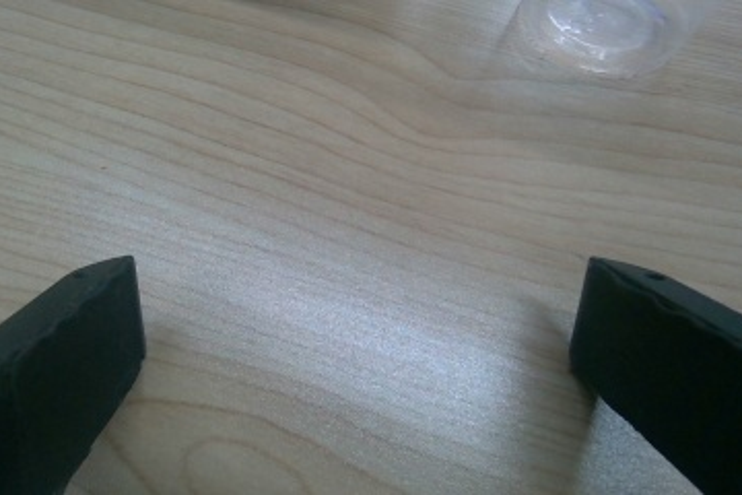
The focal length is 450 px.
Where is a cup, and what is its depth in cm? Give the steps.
Position in the image: (613, 38)
Edge pixels: (520, 39), (689, 39)
Size in the image = 689 - 520 = 169 px
Physical size ≈ 5.3 cm
Depth = focal length * physical size / size in the image = 450 * 5.3 / 169 = 14.1 cm
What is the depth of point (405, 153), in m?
0.122
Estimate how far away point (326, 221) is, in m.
0.112
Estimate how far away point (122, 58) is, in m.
0.139
